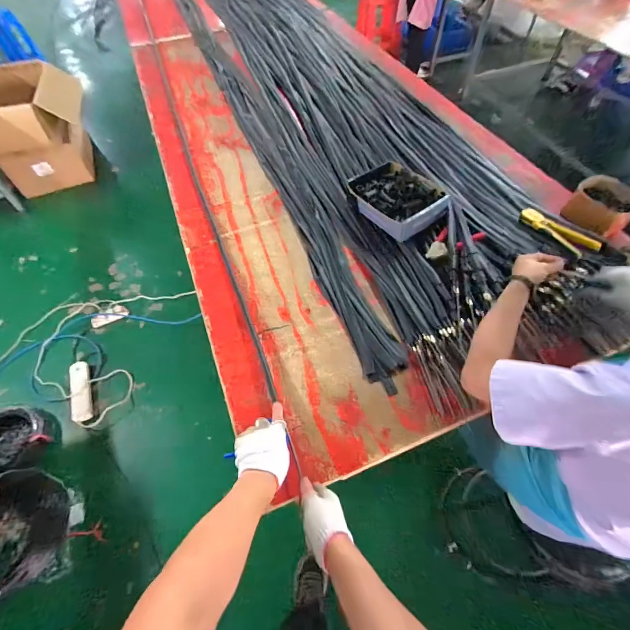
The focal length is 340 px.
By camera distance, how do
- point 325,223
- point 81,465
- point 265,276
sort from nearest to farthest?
point 265,276 < point 325,223 < point 81,465

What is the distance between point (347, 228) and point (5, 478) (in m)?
1.59

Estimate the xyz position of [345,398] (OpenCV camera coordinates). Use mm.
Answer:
(67, 186, 763)

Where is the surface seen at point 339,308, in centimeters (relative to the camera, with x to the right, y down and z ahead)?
(6.4, -1.8, 88.5)

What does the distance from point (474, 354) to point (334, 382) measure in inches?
11.96

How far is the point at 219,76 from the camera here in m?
1.63

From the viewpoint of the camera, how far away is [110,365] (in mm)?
1613

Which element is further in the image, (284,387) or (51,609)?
(51,609)

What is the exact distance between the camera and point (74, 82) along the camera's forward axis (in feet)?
7.04

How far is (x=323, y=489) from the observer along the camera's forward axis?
0.62 metres

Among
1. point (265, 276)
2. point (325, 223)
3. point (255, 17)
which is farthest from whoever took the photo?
point (255, 17)

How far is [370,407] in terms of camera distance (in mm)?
750

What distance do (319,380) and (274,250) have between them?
1.408 ft

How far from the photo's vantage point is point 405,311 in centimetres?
85.3

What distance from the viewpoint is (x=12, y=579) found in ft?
3.85

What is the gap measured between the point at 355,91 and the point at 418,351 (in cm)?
125.9

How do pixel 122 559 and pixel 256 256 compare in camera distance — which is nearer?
pixel 256 256

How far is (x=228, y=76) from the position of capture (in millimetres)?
1627

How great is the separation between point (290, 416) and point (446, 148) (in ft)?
3.77

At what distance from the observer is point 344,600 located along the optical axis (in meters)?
0.47

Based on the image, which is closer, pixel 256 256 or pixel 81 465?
pixel 256 256

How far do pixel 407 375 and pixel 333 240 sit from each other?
0.46 metres

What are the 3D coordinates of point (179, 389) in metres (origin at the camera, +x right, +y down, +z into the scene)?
(-0.603, 0.332, 1.525)
